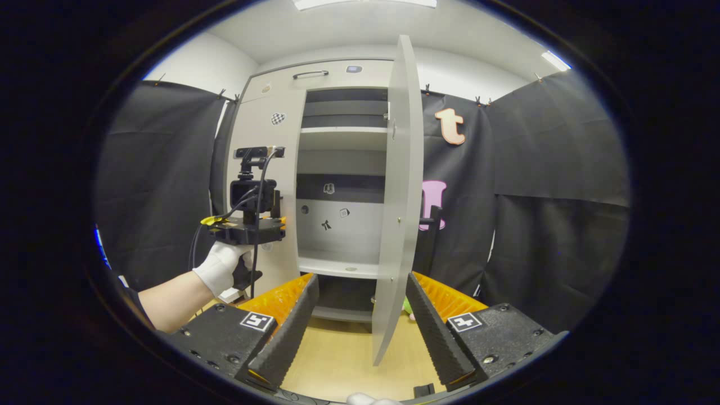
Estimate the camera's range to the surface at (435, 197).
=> The distance from the camera to the surface at (435, 197) is 98.1cm.
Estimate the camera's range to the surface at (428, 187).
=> The distance from the camera to the surface at (428, 187) is 97.9cm.
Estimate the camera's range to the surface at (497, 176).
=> The distance from the camera to the surface at (497, 176) is 87.7cm.
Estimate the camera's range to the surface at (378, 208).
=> The distance from the camera to the surface at (378, 208) is 78.9cm.
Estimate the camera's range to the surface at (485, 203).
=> The distance from the camera to the surface at (485, 203) is 94.6cm.
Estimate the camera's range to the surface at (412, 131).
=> The distance from the camera to the surface at (412, 131) is 17.9cm.
